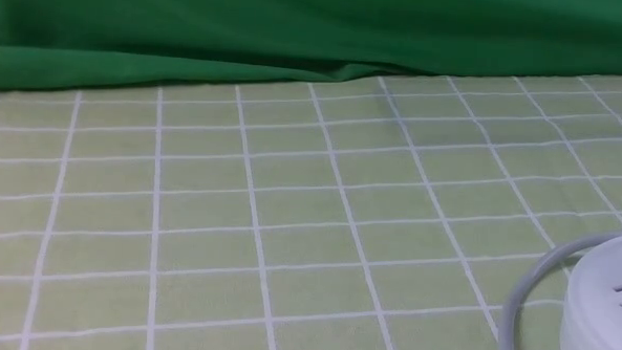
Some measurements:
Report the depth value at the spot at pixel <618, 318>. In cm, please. roughly 35.2 cm
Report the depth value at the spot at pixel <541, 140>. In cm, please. roughly 55.9 cm
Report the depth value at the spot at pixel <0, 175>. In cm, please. roughly 51.0 cm
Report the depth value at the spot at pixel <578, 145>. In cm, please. roughly 55.4 cm
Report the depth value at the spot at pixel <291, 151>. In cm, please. roughly 54.1 cm
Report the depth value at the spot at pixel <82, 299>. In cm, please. roughly 41.5 cm
